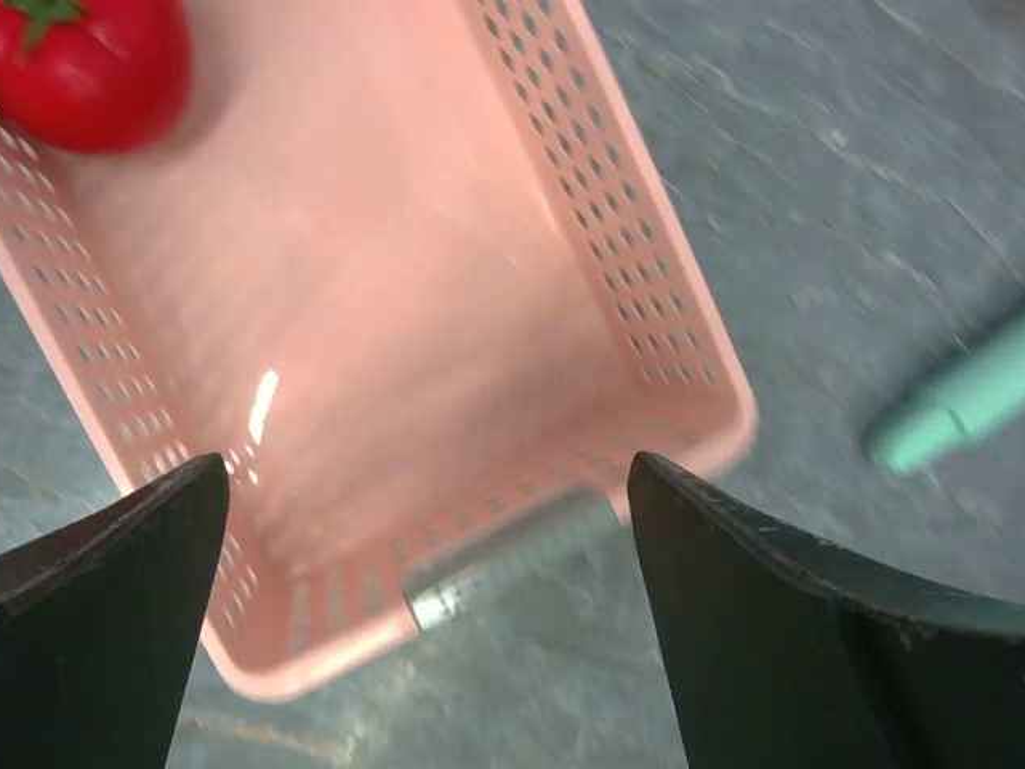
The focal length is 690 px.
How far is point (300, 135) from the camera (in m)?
0.301
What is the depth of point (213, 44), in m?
0.295
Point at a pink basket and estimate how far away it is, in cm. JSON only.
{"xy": [367, 295], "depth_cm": 30.8}
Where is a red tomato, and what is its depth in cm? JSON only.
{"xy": [74, 64], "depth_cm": 22.8}
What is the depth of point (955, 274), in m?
0.348
